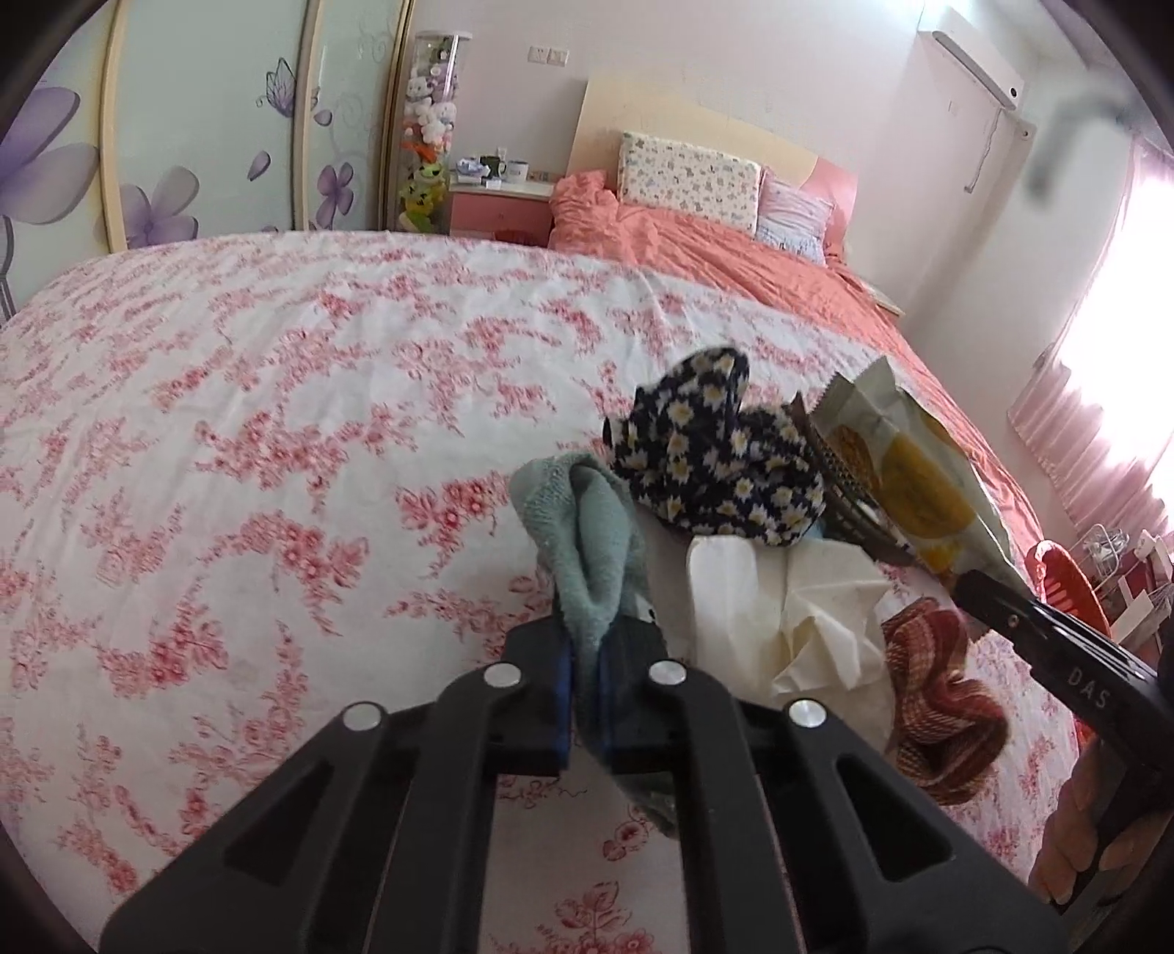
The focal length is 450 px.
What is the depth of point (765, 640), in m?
0.12
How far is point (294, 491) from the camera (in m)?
0.15
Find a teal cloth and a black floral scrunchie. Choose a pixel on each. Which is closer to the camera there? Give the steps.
Teal cloth: pixel (572, 505), depth ~ 12.3 cm
Black floral scrunchie: pixel (711, 465), depth ~ 14.7 cm
Comparison: 12.3 < 14.7
Closer: teal cloth
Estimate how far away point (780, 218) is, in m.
1.74
